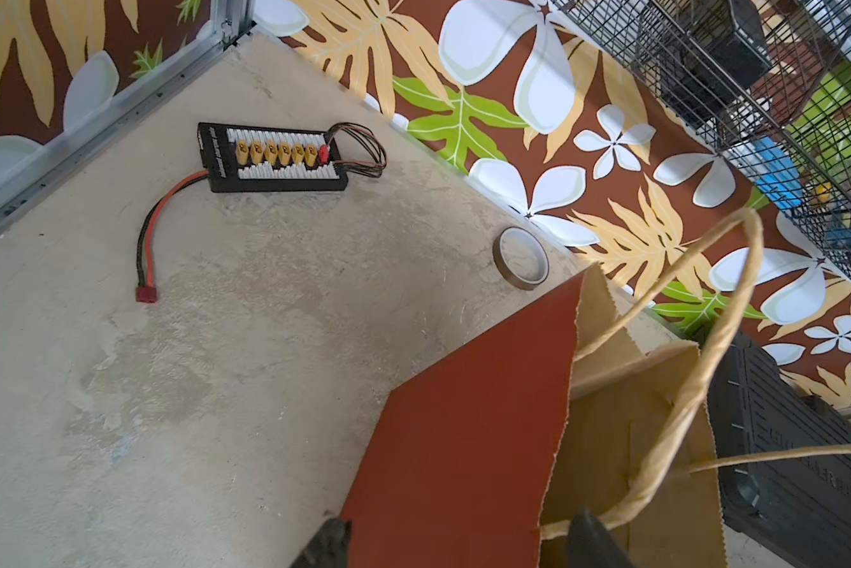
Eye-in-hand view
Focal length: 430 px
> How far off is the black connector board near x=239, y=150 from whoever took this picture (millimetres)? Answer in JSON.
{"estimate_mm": 433}
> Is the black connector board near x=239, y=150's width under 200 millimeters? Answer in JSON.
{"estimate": true}
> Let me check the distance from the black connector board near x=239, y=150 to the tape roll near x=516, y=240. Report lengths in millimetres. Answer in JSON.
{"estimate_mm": 357}
